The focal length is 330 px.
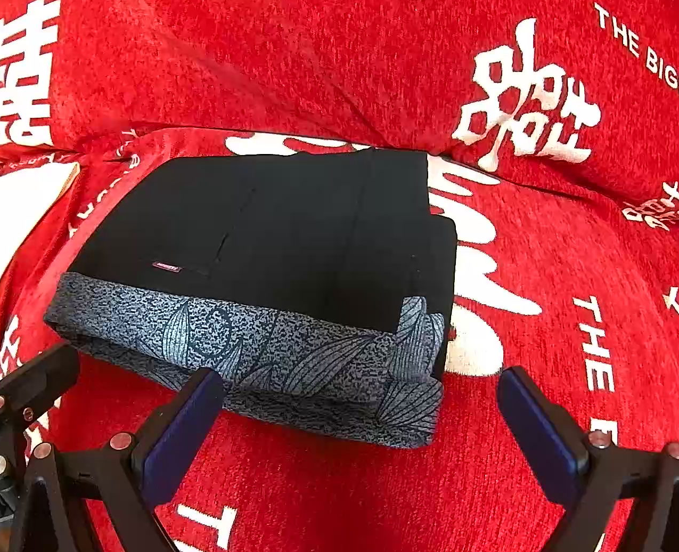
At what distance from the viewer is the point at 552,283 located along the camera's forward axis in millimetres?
260

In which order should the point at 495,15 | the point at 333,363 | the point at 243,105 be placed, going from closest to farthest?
the point at 333,363 → the point at 495,15 → the point at 243,105

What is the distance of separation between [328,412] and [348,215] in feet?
0.399

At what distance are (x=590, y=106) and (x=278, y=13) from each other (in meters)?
0.355

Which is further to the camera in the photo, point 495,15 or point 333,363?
point 495,15

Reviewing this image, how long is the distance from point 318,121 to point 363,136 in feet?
0.184

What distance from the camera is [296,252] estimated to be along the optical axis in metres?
0.195

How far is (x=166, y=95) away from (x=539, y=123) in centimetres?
44.4

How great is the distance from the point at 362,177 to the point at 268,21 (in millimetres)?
218

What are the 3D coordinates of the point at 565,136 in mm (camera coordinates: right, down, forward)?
(253, -159, 284)

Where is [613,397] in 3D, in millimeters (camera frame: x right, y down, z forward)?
(228, 102, 191)

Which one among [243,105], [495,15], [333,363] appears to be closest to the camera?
[333,363]

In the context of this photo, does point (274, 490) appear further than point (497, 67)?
No

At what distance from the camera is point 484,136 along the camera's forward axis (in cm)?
32.0

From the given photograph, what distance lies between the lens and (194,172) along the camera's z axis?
260 mm

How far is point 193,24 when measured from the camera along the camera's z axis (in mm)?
263

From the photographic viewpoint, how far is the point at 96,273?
177 millimetres

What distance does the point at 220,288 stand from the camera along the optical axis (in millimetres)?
177

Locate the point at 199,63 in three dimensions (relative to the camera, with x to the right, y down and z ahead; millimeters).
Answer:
(-164, -244, 299)

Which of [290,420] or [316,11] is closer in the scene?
[290,420]

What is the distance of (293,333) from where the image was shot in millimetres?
160

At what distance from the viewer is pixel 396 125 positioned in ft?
1.120

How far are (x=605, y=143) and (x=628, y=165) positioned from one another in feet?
0.178
